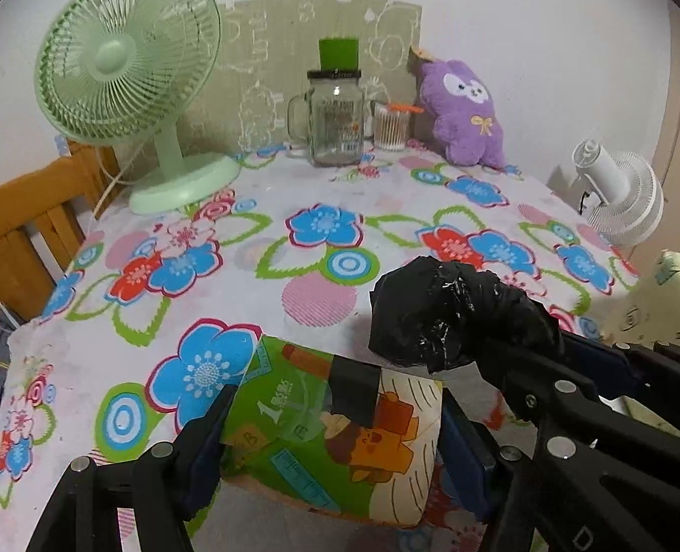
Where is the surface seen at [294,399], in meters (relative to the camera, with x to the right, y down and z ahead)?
(-0.015, 0.040, 0.094)

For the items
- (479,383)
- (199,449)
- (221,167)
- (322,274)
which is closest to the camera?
(199,449)

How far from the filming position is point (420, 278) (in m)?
0.12

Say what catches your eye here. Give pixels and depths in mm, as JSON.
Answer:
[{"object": "floral tablecloth", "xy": [231, 259], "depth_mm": 260}, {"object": "colourful tissue pack", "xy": [336, 439], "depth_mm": 85}]

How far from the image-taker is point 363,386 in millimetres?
99

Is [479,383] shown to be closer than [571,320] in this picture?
Yes

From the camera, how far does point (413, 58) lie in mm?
443

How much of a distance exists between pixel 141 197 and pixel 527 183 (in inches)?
22.84

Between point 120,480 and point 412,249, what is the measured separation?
0.26 metres

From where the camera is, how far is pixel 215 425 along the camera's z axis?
82 millimetres

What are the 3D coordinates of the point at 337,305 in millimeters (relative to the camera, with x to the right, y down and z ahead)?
(-2, 21, 216)

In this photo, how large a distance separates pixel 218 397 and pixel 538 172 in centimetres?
86.9

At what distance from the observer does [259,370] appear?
0.330 ft

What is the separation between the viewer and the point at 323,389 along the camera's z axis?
9.8cm

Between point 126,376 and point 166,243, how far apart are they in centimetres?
16.1

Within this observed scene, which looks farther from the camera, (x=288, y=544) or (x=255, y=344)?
(x=255, y=344)

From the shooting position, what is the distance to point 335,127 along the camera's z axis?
0.38 metres

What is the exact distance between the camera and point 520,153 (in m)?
0.62
